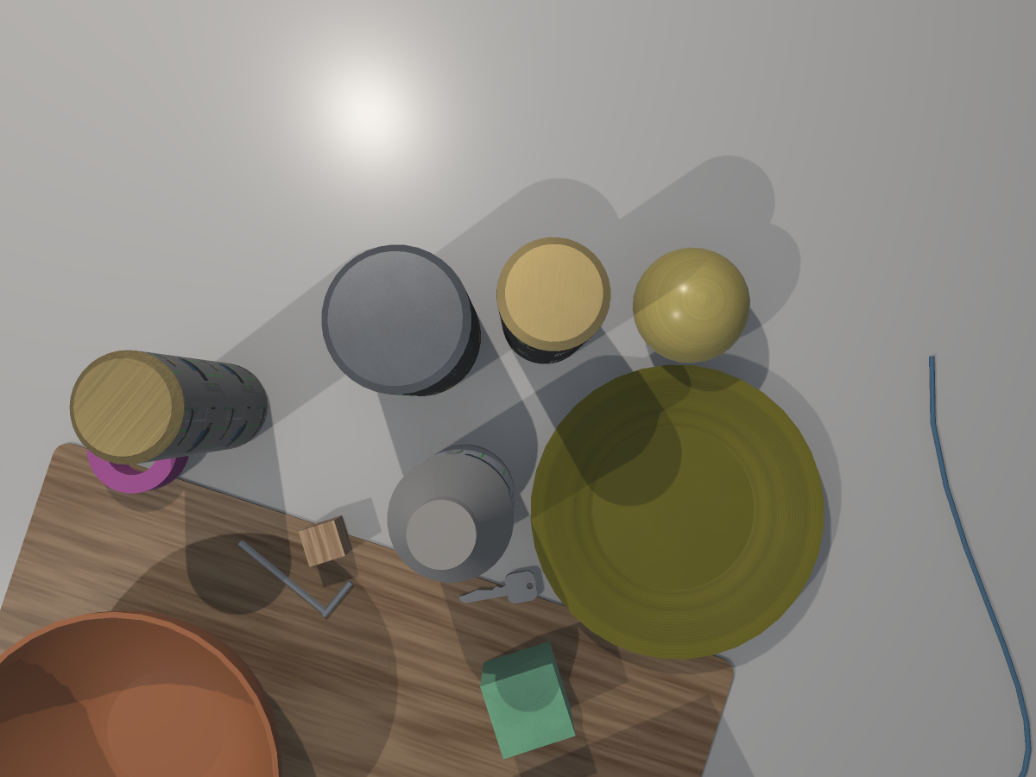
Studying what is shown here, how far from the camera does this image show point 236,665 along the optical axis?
17.22 inches

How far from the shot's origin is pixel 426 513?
35.1 centimetres

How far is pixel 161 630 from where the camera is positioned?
0.480 meters

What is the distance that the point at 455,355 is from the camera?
0.400 meters

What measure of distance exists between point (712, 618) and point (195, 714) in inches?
12.57

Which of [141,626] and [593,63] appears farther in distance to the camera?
[593,63]

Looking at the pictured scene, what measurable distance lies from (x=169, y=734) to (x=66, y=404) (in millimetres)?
212

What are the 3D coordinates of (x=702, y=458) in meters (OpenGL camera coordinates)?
(0.113, -0.043, -0.501)

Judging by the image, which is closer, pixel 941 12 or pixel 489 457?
pixel 489 457

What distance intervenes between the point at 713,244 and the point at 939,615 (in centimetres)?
26.9

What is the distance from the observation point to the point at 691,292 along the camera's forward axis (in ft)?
1.455

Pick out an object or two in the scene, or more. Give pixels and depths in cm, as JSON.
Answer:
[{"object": "bottle", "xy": [453, 514], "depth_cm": 35.1}, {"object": "key", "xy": [510, 589], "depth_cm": 50.1}]

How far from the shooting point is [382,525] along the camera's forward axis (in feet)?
1.664

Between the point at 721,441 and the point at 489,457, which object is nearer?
the point at 489,457

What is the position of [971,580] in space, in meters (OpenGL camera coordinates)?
(0.281, -0.119, -0.506)

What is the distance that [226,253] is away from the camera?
1.674 feet

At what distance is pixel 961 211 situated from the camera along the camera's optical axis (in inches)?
20.09

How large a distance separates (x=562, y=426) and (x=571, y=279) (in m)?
0.135
